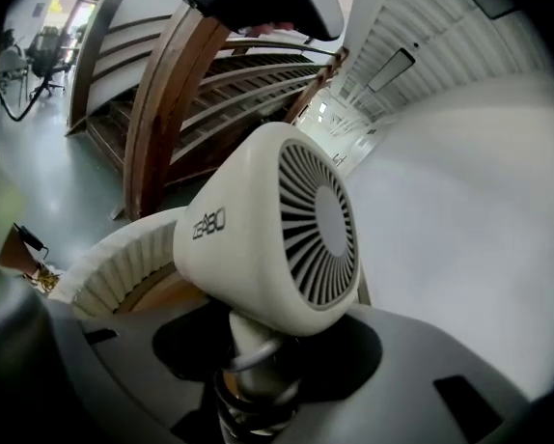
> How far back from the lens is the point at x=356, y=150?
2351 millimetres
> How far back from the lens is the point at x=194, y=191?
1130 millimetres
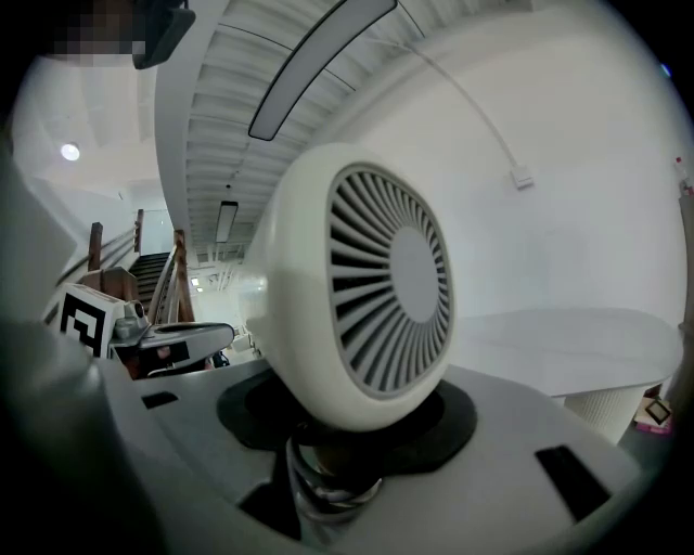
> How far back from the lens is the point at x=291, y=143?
1316 millimetres
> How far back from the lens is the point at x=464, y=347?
619 millimetres
